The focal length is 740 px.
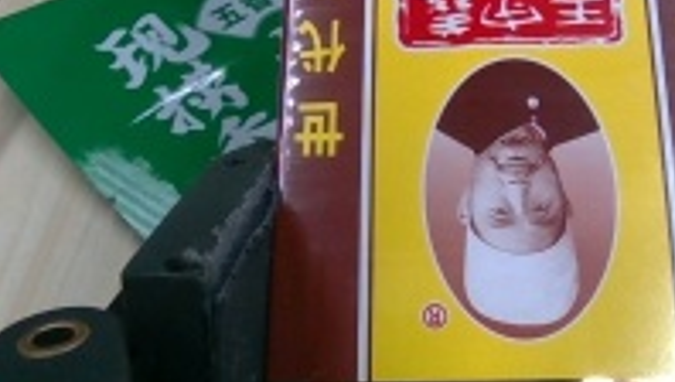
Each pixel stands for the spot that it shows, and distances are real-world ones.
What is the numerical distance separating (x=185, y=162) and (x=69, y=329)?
0.132 metres

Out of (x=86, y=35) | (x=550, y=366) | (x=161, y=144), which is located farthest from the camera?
(x=86, y=35)

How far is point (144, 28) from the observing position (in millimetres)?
229

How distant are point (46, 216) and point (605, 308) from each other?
166 mm

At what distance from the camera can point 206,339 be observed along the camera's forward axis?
0.233 feet

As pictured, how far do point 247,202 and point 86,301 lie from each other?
125 millimetres

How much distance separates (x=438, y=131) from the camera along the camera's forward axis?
0.291 ft

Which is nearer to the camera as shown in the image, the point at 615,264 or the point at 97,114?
the point at 615,264

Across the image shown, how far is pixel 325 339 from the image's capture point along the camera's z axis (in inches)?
3.35

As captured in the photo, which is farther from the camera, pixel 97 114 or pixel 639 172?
pixel 97 114

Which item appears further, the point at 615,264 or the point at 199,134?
the point at 199,134

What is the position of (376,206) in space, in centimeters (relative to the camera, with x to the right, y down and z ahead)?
(0.5, 0.2, 8.8)

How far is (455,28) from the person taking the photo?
92mm

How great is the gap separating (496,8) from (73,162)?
0.475ft

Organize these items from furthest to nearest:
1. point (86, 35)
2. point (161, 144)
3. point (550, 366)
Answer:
1. point (86, 35)
2. point (161, 144)
3. point (550, 366)

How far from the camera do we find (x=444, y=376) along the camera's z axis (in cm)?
8.2

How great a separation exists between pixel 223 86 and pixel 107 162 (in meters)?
0.037

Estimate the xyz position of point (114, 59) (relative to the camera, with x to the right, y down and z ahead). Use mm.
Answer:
(-63, -38, 221)

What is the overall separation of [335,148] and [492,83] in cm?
2.1

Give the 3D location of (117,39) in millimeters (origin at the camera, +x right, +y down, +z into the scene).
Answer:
(-64, -45, 226)

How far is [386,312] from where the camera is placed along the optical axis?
0.085m

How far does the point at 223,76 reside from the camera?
21.9 centimetres

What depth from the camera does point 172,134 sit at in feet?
0.679
